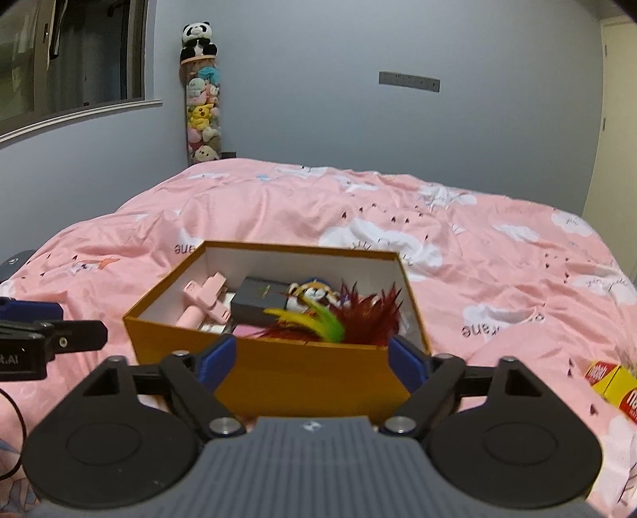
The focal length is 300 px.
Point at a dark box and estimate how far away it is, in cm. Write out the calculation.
Location: (255, 295)
Edges: (232, 298), (285, 307)
Span in pixels = √((285 − 232)² + (307 − 298)²) = 54 px
True span ≈ 7.4 cm
Distance = focal length × true span ÷ span in pixels = 300 × 7.4 ÷ 54 = 41.1 cm
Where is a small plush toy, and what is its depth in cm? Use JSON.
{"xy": [198, 35], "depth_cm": 157.2}
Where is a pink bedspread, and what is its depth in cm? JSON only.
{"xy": [505, 275], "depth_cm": 51.2}
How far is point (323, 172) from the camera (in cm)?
100.8
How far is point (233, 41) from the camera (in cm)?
172.6
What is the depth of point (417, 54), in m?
1.569
